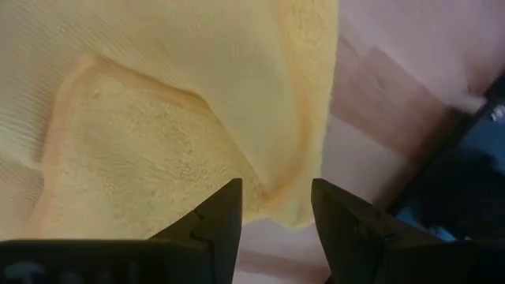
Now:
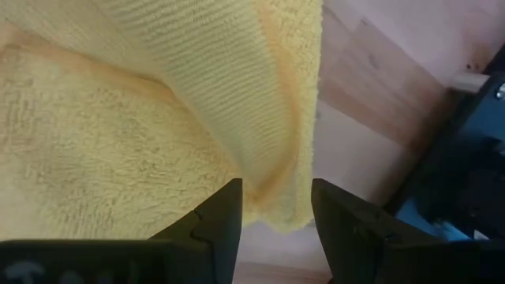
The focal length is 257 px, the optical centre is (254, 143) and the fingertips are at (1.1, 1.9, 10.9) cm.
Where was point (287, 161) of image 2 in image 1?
[298, 165]
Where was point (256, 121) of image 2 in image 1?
[273, 130]
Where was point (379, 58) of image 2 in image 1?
[387, 80]
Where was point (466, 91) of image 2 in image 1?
[465, 112]
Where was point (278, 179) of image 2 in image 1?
[289, 180]
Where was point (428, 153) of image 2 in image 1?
[427, 165]
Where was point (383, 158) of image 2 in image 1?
[386, 167]
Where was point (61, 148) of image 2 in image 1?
[115, 146]
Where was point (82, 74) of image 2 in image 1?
[139, 90]
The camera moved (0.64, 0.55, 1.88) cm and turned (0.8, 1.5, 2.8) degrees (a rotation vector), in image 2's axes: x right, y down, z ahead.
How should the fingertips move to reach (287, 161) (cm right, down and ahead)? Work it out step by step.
In image 1: (298, 165)
Lens distortion: small
With the camera's turn undone = (298, 165) rotated by (-0.8, -1.5, -2.8) degrees = (292, 167)
Parallax in y = 167 − 161 = 6 px, too small to triangulate
Depth ≈ 11.5 cm
Right of the camera = (x − centre x) × depth ÷ focal length = (287 − 254) × 11.5 ÷ 257 = 1.5 cm
Down from the camera = (y − centre y) × depth ÷ focal length = (161 − 143) × 11.5 ÷ 257 = 0.8 cm
Offset = (right, down, depth) − fingertips = (1.5, 0.8, 11.5) − (1.1, 1.9, 10.9) = (0.4, -1.1, 0.6) cm
Between the fingers? maybe
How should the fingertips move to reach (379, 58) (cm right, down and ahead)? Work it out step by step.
In image 1: (387, 80)
Lens distortion: small
With the camera's turn undone = (387, 80) rotated by (-0.8, -1.5, -2.8) degrees = (375, 78)
Parallax in y = 78 − 58 = 20 px
Pixels from centre = 78 − 143 = -65 px
Depth = (focal length × move down − pixels from centre × move ahead) ÷ parallax = (257 × 0.55 − (-65) × 1.88) ÷ 20 = (141.35 − (-122.2)) ÷ 20 = 263.55 ÷ 20 = 13.2 cm
Right of the camera = (x − centre x) × depth ÷ focal length = (379 − 254) × 13.2 ÷ 257 = 6.4 cm
Down from the camera = (y − centre y) × depth ÷ focal length = (58 − 143) × 13.2 ÷ 257 = -4.4 cm
Offset = (right, down, depth) − fingertips = (6.4, -4.4, 13.2) − (1.1, 1.9, 10.9) = (5.3, -6.3, 2.3) cm
Between the fingers? no
